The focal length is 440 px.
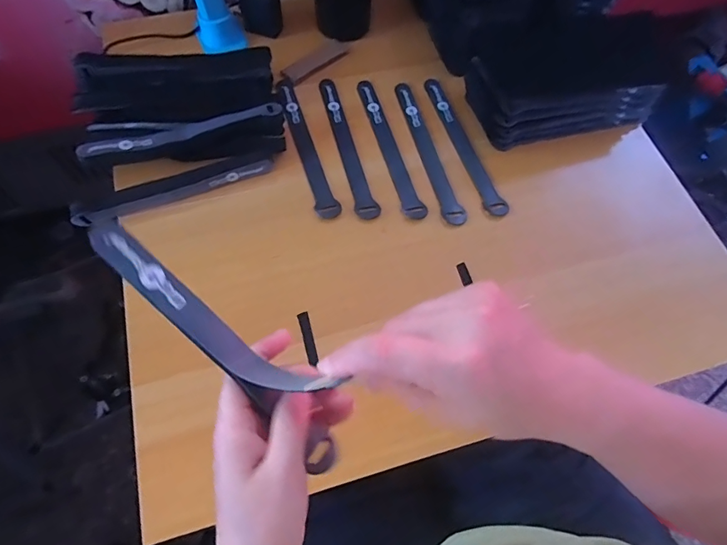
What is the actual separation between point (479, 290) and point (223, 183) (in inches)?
13.18

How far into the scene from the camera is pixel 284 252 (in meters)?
0.44

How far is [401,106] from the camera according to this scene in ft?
1.76

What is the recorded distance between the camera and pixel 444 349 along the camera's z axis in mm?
199

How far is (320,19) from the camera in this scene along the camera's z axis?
587mm

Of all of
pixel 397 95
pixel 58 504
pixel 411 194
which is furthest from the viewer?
pixel 58 504

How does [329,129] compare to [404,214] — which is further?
[329,129]

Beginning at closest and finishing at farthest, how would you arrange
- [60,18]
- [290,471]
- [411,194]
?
[290,471] < [411,194] < [60,18]

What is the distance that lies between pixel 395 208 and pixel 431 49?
262 mm

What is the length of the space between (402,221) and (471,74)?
7.70 inches

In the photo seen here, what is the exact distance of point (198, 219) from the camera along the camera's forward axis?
44.5 cm

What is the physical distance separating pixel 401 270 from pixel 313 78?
287mm

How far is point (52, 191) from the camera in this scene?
3.007ft

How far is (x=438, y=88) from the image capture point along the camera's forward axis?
54.9 centimetres

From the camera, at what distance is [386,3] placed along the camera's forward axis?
24.97 inches

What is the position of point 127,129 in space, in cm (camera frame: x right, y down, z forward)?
(-26.0, -15.8, 48.6)

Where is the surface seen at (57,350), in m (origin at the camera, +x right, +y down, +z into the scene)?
(-0.578, 0.147, 0.834)

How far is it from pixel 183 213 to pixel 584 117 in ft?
1.49

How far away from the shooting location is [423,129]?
1.703ft

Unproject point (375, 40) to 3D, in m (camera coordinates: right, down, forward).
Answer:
(0.016, -0.315, 0.601)

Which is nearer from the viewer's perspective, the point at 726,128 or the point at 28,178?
the point at 726,128

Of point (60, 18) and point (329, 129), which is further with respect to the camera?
point (60, 18)
